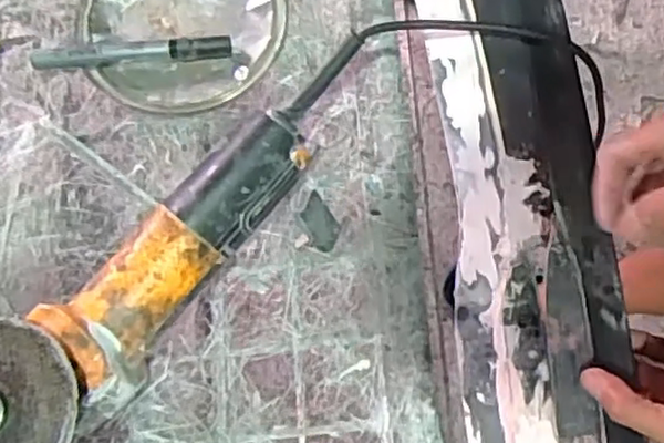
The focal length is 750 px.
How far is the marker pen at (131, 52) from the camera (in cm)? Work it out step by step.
Opposite edges: (30, 60), (232, 46)
True size parallel to the image plane ≈ 14.8 cm
Size in pixels = √((232 - 30)² + (60 - 46)²) = 202 px
Depth = focal length · true size / size in pixels = 750 · 14.8 / 202 = 55.0 cm
